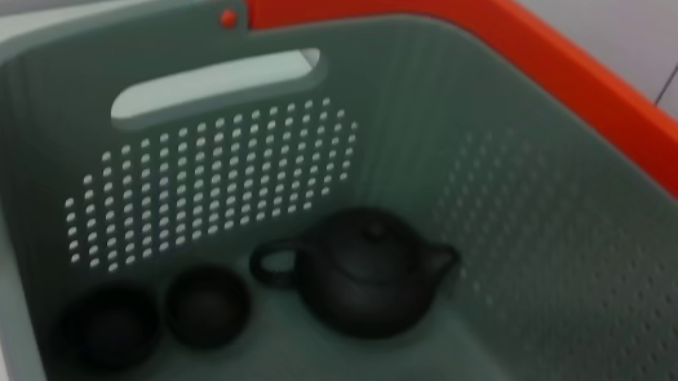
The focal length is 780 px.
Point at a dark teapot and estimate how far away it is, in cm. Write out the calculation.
Pixel: (363, 271)
Edges: (305, 232), (426, 309)
Size in the image = sqrt((426 - 305)^2 + (309 - 232)^2) = 143 px
Physical size: about 7.9 cm
Distance from the camera = focal length * physical size / size in the image = 780 * 7.9 / 143 = 43.1 cm
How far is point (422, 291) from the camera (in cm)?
43.5
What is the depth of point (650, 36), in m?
0.38
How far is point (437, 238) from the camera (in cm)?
45.5
